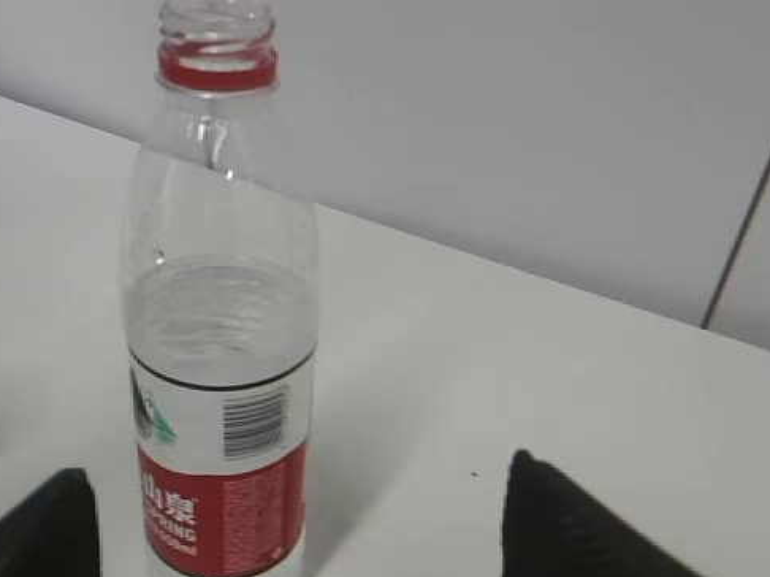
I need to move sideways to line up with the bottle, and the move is 0.9 in to the left.
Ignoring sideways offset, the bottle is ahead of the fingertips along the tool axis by 4.1 in.
